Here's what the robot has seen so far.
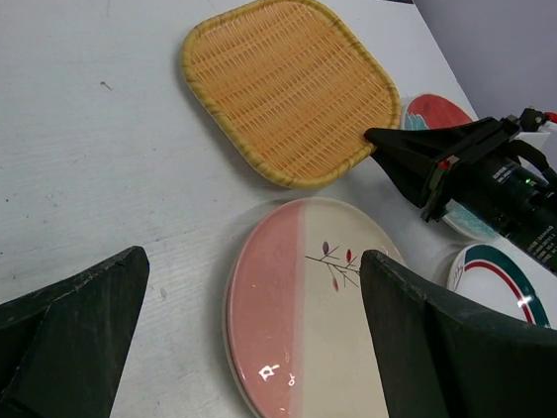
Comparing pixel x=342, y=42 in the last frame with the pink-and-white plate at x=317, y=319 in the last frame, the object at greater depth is pixel x=342, y=42 in the last frame.
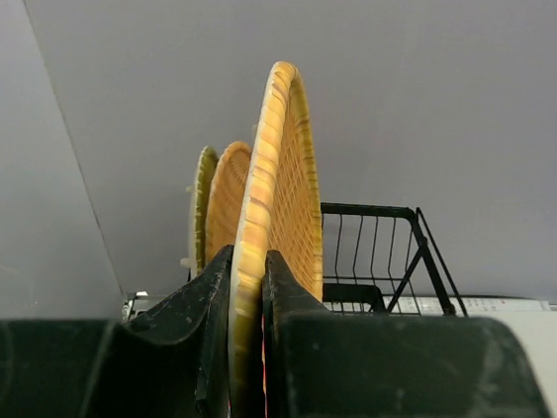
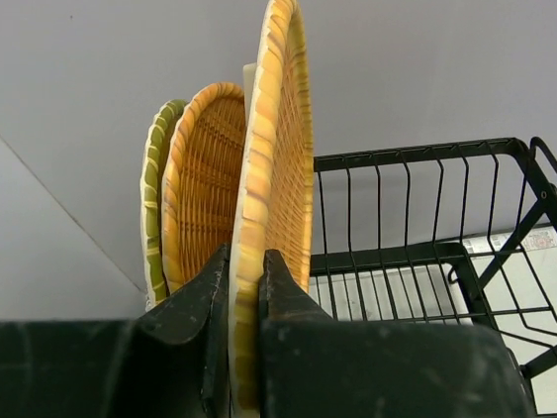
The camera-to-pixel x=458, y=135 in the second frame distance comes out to 491mm.
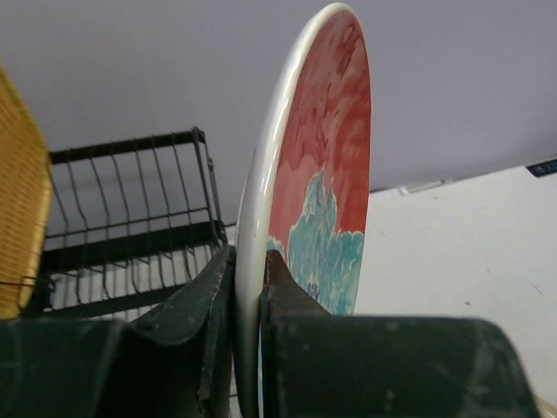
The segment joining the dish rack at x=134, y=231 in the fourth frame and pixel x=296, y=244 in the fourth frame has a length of 453mm.
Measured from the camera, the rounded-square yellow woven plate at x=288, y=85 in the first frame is 410mm away.
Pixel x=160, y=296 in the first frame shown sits 282mm from the camera.
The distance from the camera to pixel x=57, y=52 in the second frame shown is 390mm.
